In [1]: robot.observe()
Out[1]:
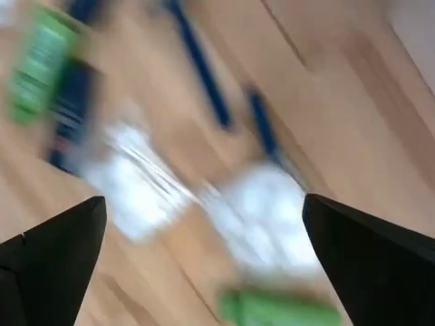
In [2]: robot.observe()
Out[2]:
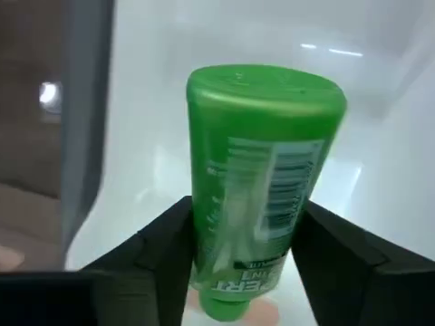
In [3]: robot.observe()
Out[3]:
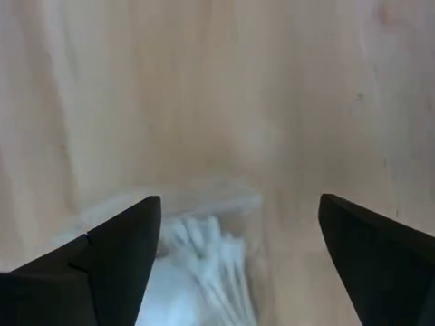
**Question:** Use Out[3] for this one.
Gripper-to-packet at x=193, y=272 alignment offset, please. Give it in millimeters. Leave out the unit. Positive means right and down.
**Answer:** (-21, 32)

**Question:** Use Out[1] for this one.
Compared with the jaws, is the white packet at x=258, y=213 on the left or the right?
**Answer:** right

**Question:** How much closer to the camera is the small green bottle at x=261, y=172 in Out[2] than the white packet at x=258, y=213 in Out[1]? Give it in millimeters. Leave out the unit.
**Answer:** 173

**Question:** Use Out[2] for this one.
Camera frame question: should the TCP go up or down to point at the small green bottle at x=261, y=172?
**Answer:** up

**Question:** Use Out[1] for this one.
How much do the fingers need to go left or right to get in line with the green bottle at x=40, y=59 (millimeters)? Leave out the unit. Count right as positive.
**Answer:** -121

